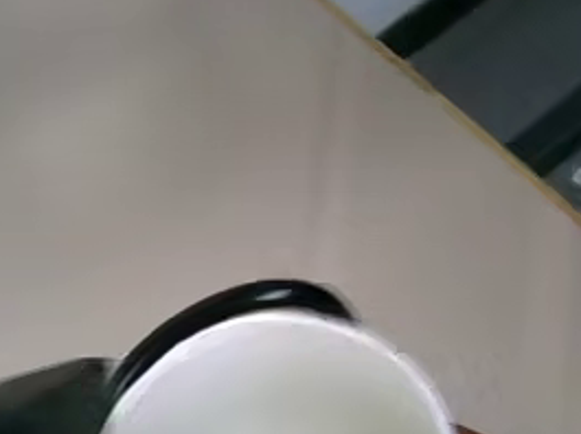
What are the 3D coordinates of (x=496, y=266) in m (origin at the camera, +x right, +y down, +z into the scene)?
(0.069, 0.017, 0.291)

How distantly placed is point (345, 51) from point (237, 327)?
195mm

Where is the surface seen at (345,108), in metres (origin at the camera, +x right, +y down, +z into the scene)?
(0.021, -0.041, 0.339)

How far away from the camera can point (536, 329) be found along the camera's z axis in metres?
0.28

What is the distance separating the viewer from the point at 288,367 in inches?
7.65

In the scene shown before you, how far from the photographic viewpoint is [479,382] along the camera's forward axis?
0.894ft

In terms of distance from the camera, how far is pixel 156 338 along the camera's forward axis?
18.5cm

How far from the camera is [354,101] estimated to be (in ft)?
1.11

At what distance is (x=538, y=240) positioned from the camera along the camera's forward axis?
29.2cm

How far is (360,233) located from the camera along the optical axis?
31.1 centimetres

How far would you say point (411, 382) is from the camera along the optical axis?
17.8 centimetres

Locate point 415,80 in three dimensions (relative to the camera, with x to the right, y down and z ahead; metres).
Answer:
(0.048, -0.051, 0.338)

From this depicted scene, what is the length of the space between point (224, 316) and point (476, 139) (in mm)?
163

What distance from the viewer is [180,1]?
0.39 meters

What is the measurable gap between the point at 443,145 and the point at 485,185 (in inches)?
0.91
